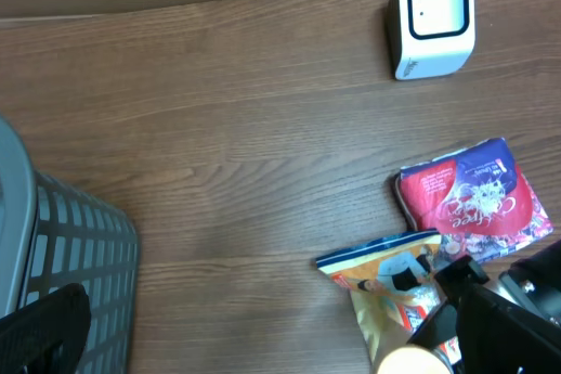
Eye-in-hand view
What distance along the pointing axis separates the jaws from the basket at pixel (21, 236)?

91 mm

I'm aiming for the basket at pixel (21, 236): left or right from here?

left

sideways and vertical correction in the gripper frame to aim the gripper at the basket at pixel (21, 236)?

left: 138 mm; down: 43 mm

